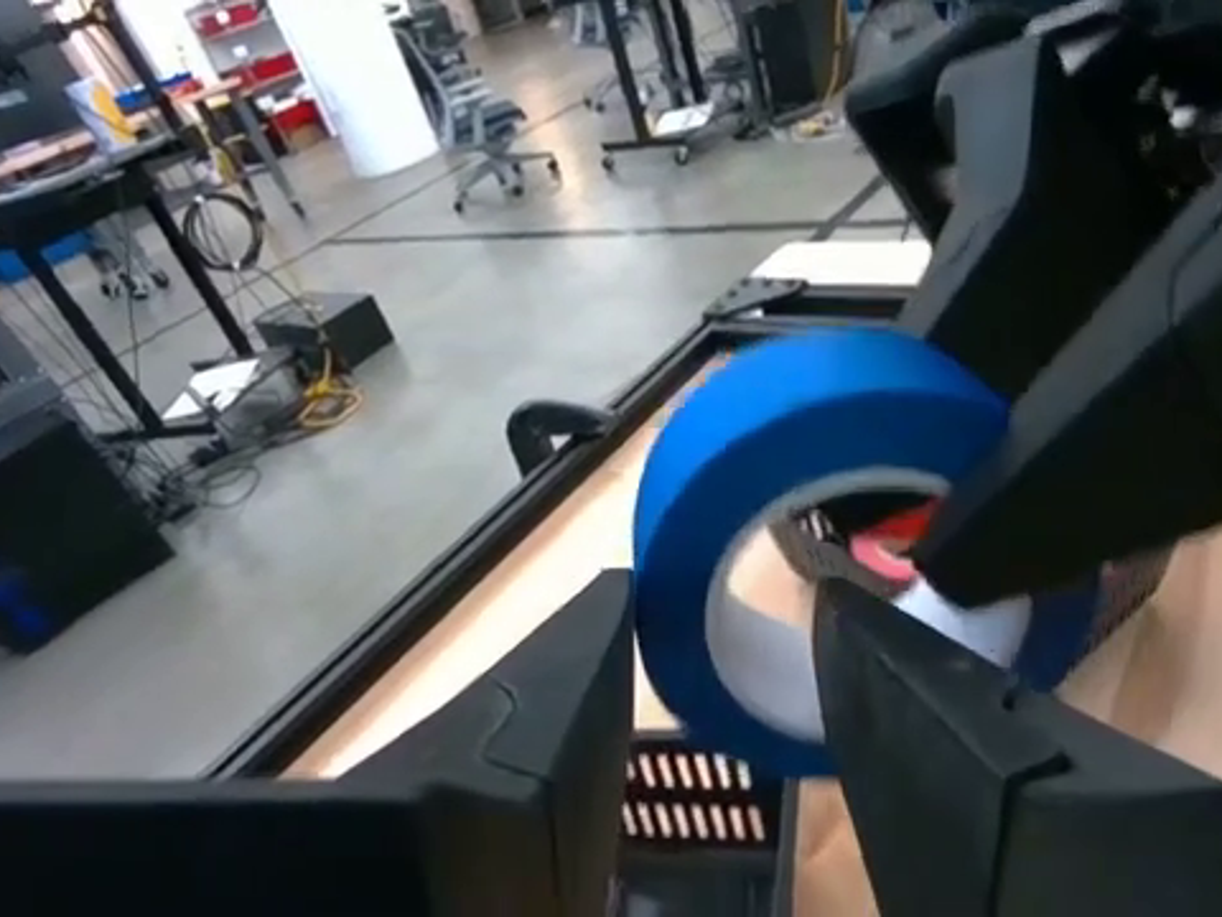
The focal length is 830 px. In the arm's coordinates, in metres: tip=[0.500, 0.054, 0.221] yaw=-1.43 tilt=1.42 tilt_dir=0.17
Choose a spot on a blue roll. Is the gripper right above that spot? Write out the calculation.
Blue roll: pixel (838, 411)
Where the gripper would land: (727, 611)
Offset right in the image ≈ 0.017 m
Offset up in the image ≈ -0.002 m
Image right, in the arm's axes = (cos(yaw), sin(yaw)) = (cos(-1.43), sin(-1.43)) = (0.140, -0.990)
Image up, in the arm's axes = (-sin(yaw), cos(yaw)) = (0.990, 0.140)
Move = offset right × image right + offset up × image up = 0.017 × (0.140, -0.990) + (-0.002) × (0.990, 0.140) = (0.000, -0.017) m
Target = tip + move = (0.500, 0.054) + (0.000, -0.017) = (0.500, 0.037) m
Distance to move = √(0.000² + (-0.017)²) = 0.017 m
Lined up (within 0.02 m)? 0.017 < 0.02, so yes
